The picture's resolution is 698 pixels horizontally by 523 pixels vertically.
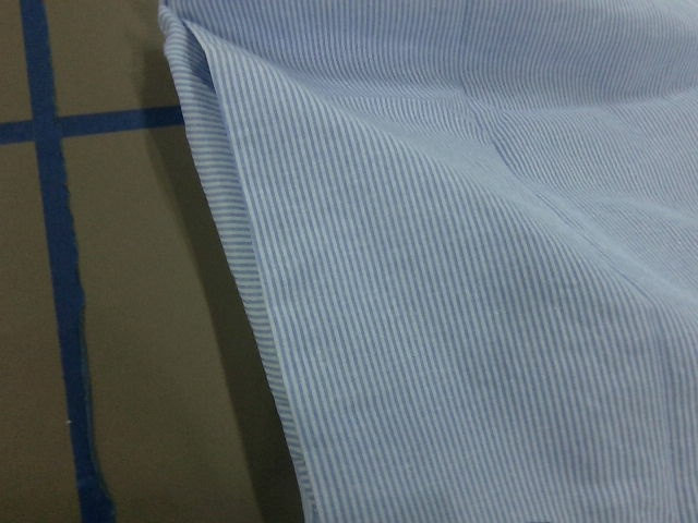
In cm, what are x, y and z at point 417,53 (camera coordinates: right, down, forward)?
(2.9, -9.2, 22.1)

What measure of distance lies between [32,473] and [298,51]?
17.8 centimetres

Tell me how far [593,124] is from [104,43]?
230 mm

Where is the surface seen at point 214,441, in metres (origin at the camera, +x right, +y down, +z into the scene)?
(-0.046, 0.060, 0.173)

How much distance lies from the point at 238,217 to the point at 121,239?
0.153ft

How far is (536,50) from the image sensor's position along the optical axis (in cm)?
23.8

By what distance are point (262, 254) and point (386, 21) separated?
4.53 inches

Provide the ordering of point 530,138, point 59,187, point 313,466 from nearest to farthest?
point 313,466 < point 59,187 < point 530,138

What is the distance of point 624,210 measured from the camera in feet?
0.771

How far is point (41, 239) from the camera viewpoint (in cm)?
18.3

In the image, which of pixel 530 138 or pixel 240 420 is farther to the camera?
pixel 530 138

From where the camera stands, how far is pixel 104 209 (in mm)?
191

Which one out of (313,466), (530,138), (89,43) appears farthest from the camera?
(530,138)

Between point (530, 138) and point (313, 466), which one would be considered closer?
point (313, 466)

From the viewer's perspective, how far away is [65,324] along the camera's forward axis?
175 millimetres

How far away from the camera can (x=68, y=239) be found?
0.605ft

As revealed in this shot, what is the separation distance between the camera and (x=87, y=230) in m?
0.187

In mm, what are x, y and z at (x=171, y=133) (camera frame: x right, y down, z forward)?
(-72, -53, 205)

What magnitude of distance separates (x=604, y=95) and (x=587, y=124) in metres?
0.021

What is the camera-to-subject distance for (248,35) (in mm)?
201

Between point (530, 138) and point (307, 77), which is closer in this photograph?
point (307, 77)

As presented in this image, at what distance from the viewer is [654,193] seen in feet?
0.804

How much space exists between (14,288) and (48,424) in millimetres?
49
